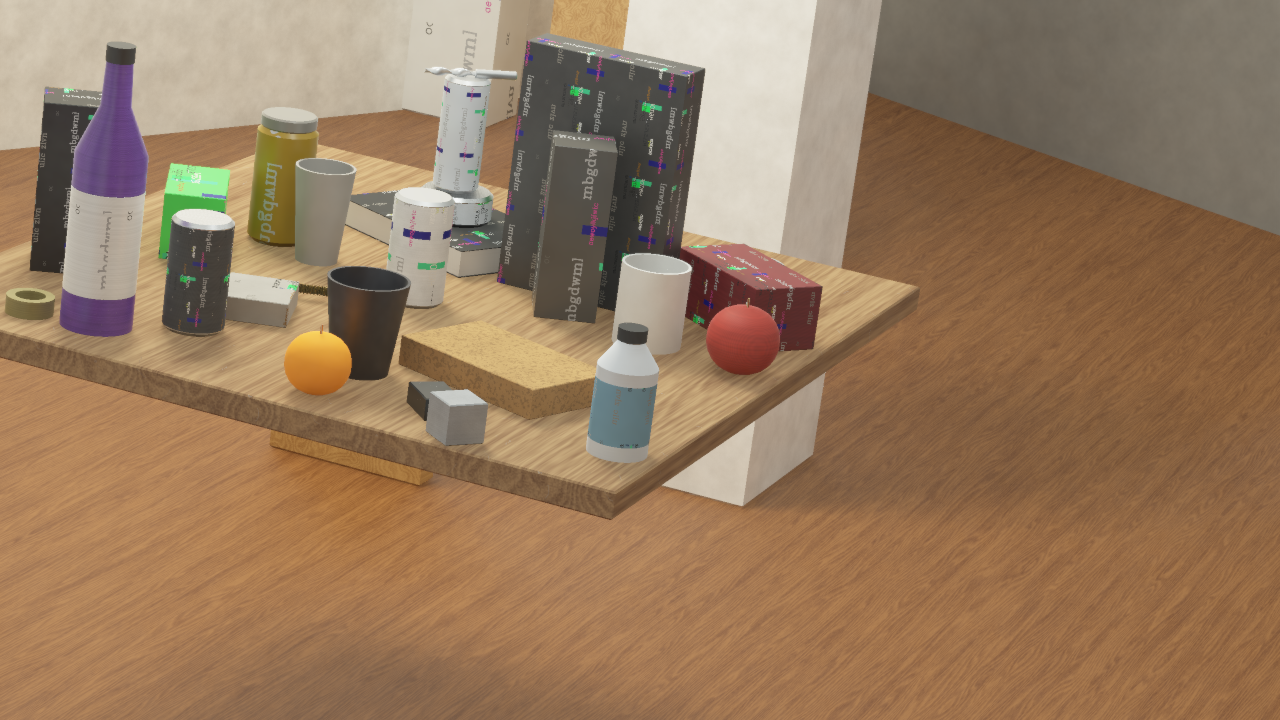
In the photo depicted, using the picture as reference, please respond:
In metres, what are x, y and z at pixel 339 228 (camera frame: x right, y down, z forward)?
(-0.337, -0.148, 4.289)

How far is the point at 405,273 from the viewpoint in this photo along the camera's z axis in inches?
164.28

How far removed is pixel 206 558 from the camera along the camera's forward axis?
198.89 inches

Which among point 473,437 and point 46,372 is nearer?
point 473,437

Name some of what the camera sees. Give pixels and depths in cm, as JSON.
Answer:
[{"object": "bottle", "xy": [106, 209], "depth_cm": 390.8}]

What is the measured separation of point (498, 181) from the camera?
7073mm

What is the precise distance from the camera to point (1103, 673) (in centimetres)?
507.9

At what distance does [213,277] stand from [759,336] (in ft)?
1.91

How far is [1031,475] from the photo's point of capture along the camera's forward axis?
229.74 inches

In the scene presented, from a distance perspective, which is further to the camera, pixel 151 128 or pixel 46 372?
pixel 151 128

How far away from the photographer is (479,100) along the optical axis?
437.8 cm

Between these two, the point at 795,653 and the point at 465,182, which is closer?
the point at 465,182

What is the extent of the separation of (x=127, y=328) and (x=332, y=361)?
267mm

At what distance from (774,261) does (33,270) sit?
0.82 metres

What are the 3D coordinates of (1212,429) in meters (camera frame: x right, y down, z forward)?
(0.926, 0.112, 6.182)

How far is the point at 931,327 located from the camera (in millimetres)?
6530

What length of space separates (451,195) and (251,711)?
0.69 meters

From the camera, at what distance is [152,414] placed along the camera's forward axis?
219.43 inches
